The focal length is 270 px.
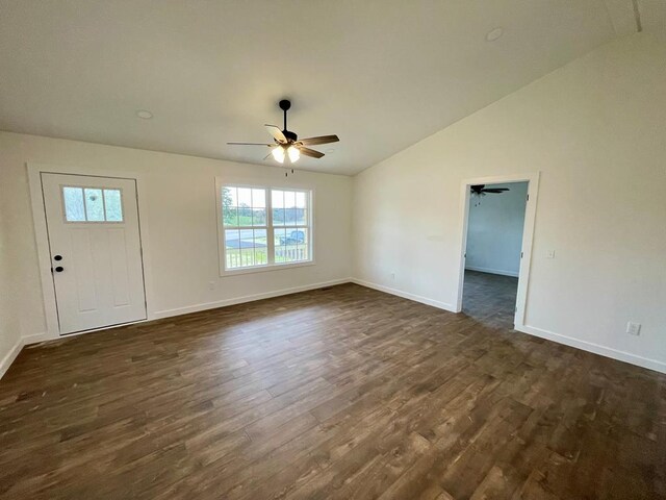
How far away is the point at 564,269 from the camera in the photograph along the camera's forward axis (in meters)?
3.44

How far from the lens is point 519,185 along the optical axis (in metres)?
7.38

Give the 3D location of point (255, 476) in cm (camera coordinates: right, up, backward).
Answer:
(-48, -140, -167)

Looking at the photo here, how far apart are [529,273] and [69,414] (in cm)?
519

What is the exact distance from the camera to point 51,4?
1804 mm

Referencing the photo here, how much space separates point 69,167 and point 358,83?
3724 mm

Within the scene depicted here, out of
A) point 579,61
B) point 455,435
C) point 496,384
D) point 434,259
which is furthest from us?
point 434,259

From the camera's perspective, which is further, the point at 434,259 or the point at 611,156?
the point at 434,259

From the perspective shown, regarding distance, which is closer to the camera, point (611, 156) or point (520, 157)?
point (611, 156)

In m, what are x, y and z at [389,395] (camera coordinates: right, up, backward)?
(0.51, -1.32, -2.45)

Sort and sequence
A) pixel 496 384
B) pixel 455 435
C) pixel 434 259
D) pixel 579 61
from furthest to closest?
pixel 434 259
pixel 579 61
pixel 496 384
pixel 455 435

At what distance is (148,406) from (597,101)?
218 inches

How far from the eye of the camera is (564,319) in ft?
11.4

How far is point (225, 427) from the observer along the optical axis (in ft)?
6.73

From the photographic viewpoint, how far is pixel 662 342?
285cm

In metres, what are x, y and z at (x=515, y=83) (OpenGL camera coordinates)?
(2.35, 2.14, -3.47)

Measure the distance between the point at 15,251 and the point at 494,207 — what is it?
9795 millimetres

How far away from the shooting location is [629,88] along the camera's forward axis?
289cm

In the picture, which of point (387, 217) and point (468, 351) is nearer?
point (468, 351)

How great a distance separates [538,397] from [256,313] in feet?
12.3

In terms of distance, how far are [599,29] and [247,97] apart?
12.2 feet

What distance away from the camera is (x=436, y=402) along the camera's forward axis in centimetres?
236

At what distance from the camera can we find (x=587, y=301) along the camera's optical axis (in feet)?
10.8
